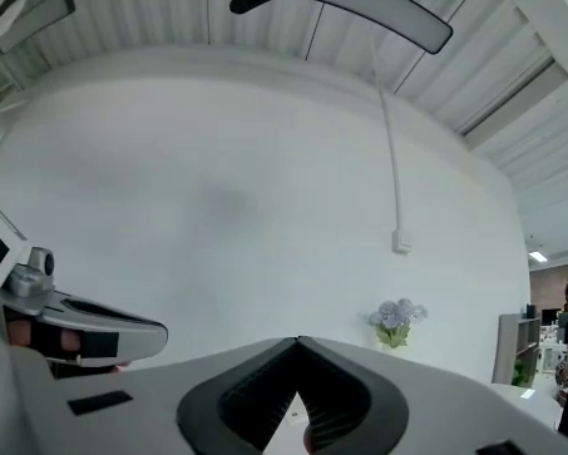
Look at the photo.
As far as I can tell, the point at [193, 317] is 53.2 cm from the camera.
Seen from the camera, the point at [143, 198] lies at a depth of 63.1 cm.
As far as I can tell, the point at [231, 189] is 69.4 cm from the camera.
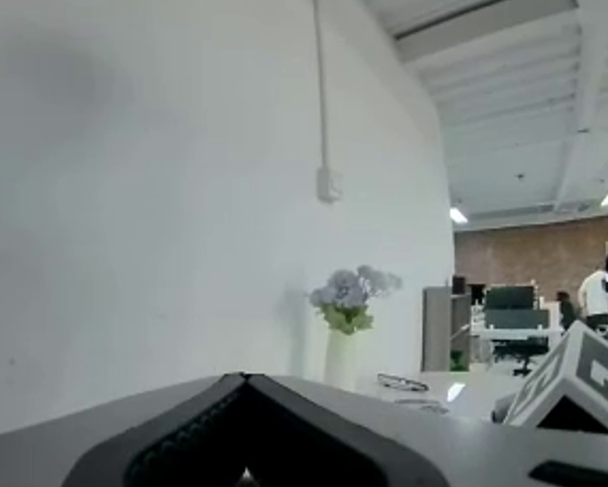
As far as I can tell, the point at [466, 24] is 160.7 cm from the camera.
Seen from the camera, the point at [48, 364] lies at a depth of 35.1 cm.
As far as I can tell, the point at [427, 161] is 205.6 cm from the camera.
